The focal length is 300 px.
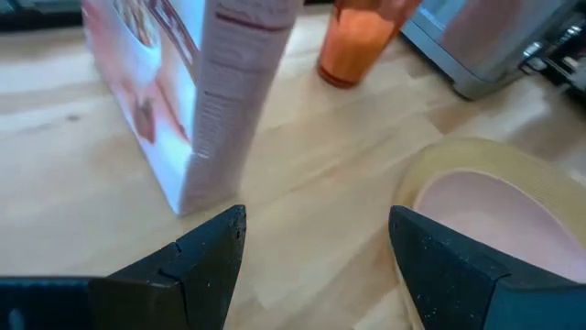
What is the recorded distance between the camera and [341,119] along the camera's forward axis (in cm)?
33.4

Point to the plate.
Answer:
(495, 220)

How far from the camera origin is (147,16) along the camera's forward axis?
15.4 centimetres

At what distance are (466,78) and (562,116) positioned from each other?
230 mm

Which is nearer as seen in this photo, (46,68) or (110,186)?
(110,186)

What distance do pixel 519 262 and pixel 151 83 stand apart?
19.3cm

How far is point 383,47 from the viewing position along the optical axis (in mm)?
318

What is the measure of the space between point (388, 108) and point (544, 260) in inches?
8.84

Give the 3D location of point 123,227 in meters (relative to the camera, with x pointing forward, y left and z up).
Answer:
(0.205, 0.120, -0.042)

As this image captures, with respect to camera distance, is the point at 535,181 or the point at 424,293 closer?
the point at 424,293

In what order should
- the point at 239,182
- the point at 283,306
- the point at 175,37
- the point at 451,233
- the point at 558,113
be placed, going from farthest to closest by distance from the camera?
the point at 558,113, the point at 239,182, the point at 283,306, the point at 175,37, the point at 451,233

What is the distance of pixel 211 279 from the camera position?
0.241 ft

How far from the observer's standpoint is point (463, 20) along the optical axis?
0.400 meters

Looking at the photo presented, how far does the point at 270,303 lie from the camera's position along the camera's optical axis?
206mm

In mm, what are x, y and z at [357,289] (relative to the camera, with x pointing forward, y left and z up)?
(230, -49, -94)

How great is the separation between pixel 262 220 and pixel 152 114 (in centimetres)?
11.2

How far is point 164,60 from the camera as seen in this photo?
154 mm

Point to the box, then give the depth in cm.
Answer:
[211,92], 13.0 cm

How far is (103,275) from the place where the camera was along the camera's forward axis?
0.192 metres
